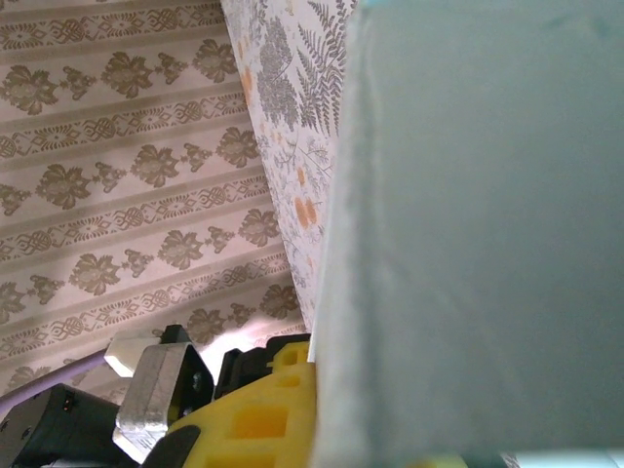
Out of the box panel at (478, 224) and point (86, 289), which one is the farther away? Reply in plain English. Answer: Point (86, 289), I'd say.
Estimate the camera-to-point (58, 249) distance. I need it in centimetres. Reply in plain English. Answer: Maybe 58 cm.
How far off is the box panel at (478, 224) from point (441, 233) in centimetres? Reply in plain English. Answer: Close to 1 cm.
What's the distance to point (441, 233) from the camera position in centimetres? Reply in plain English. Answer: That's 12 cm.
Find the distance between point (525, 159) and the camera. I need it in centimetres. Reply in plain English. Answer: 12 cm, roughly.
